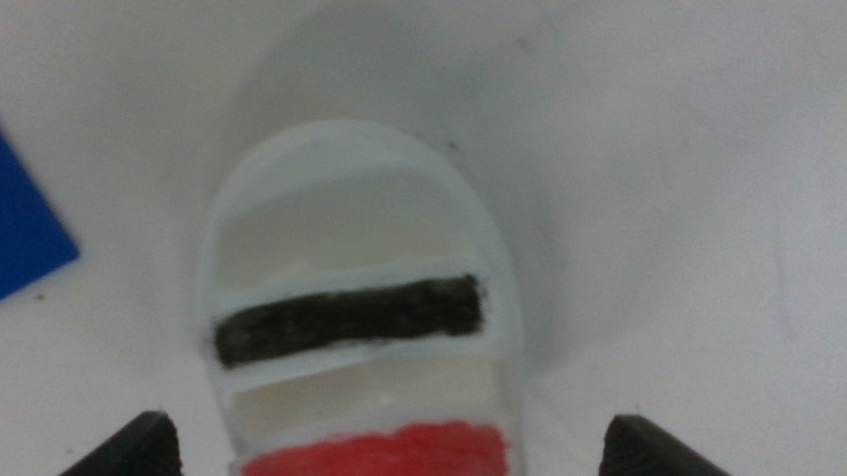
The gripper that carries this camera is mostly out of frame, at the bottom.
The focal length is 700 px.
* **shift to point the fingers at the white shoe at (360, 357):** 0.2 inches to the left and 0.8 inches up.
